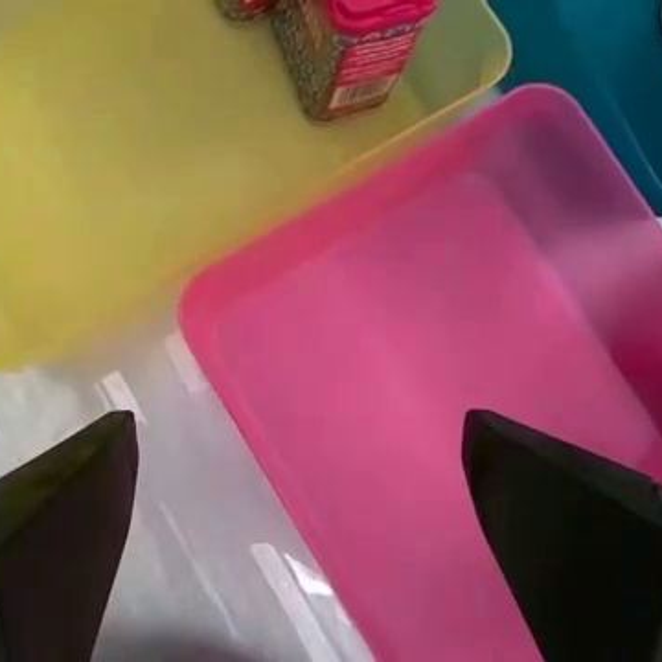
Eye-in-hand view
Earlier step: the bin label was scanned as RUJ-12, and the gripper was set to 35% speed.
Q1. What distance along the pointing axis separates the jaws from the pink tray at (480, 368)? In centimeters, please.
A1. approximately 17.3 centimeters

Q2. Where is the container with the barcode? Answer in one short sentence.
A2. It is in the yellow tray.

Q3. gripper has to go right for the pink tray at (480, 368)? (yes/no)
A3. yes

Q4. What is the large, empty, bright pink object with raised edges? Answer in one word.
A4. Tray

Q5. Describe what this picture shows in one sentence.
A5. A dark two-fingered gripper is held above an empty pink tray, beside a yellow tray holding spice containers with red labels and lids, with part of a blue object in the corner.

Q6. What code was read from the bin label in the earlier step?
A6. RUJ-12

